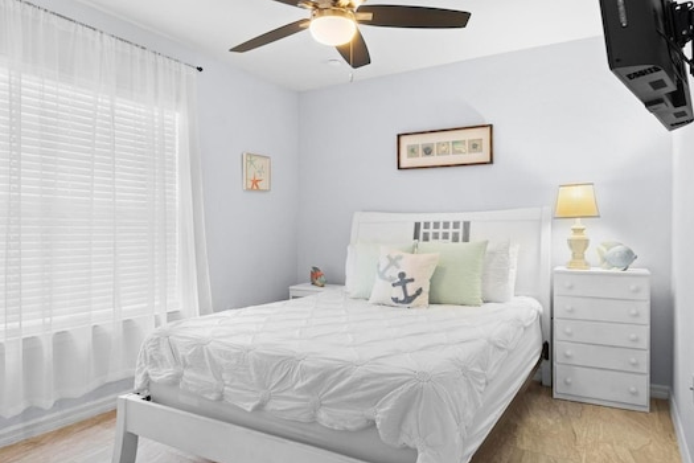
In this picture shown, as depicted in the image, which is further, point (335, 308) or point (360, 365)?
point (335, 308)

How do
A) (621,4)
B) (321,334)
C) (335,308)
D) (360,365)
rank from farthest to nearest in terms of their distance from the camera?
(335,308) → (321,334) → (360,365) → (621,4)

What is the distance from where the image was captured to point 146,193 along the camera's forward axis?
3.25 m

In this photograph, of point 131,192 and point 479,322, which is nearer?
point 479,322

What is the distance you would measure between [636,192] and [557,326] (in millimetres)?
1124

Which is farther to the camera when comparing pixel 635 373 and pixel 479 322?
pixel 635 373

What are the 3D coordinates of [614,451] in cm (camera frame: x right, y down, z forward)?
(140, 115, 241)

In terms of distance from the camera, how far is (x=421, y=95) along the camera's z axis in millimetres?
4175

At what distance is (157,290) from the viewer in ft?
10.9

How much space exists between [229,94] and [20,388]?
2.64 metres

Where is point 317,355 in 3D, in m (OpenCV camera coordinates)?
(-0.11, 0.49, 1.82)

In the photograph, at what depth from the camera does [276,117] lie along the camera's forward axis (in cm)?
460

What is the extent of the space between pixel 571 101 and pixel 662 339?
184 centimetres

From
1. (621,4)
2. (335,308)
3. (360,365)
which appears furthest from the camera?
(335,308)

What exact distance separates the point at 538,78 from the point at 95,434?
3.93m

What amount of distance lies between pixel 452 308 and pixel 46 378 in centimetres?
243

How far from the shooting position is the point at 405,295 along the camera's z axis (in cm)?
297

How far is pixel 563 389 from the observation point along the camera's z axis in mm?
3171

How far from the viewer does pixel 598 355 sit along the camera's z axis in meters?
3.07

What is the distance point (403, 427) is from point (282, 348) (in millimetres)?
608

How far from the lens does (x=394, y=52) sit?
3.76 m

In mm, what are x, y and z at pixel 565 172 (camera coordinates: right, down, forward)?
(1670, -449, 3562)

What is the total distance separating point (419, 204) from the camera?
419 centimetres
